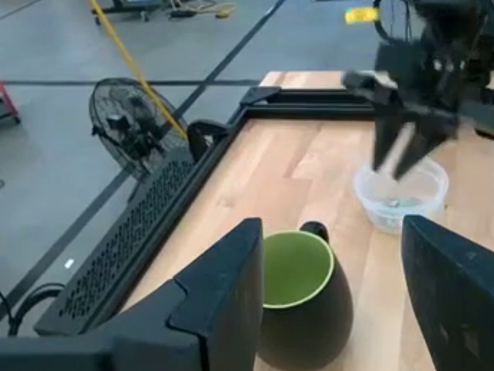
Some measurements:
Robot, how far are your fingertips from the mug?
0.28m.
